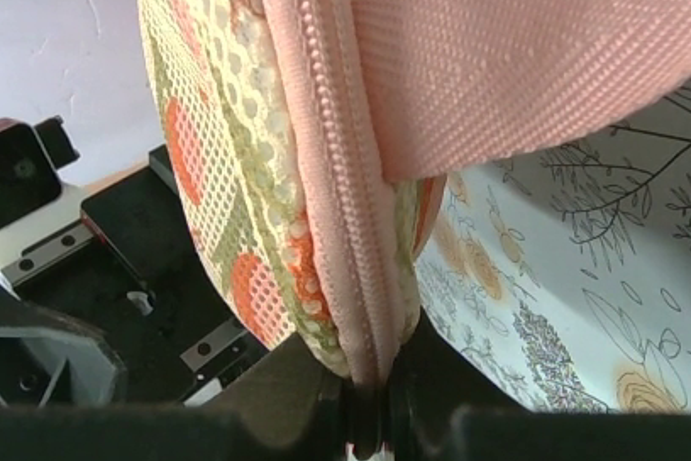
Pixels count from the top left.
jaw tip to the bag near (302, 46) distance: 8.5 centimeters
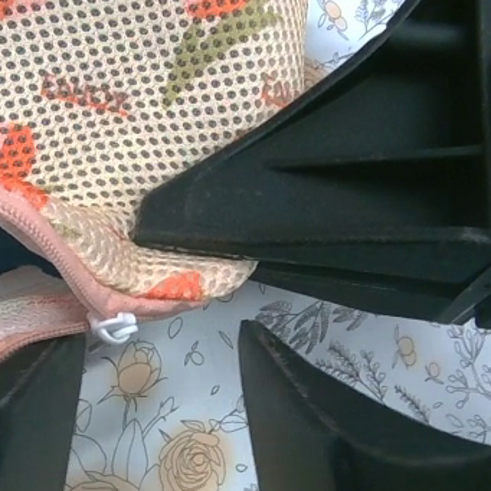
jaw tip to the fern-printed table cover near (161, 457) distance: 6.2 centimeters
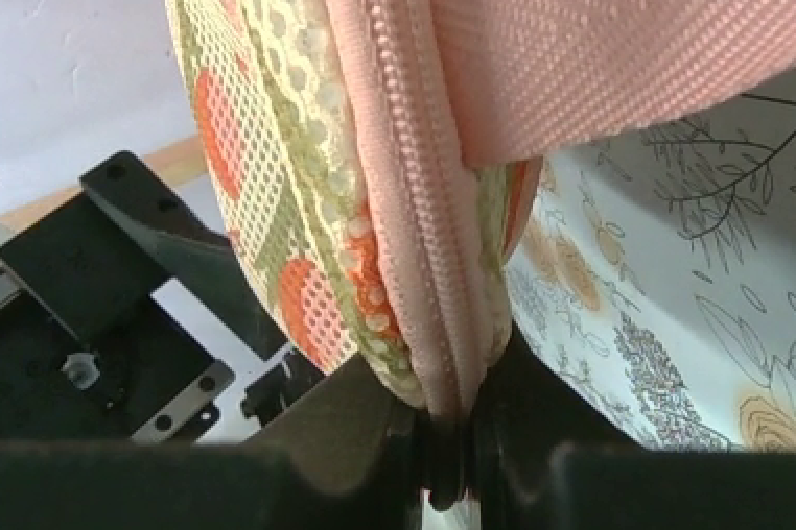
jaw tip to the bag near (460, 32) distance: 8.0 centimeters
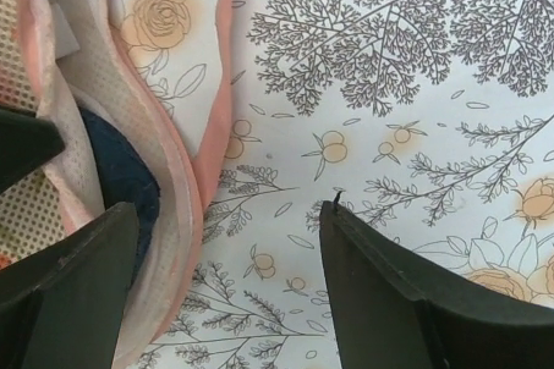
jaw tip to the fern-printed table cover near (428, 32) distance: 12.0 centimeters
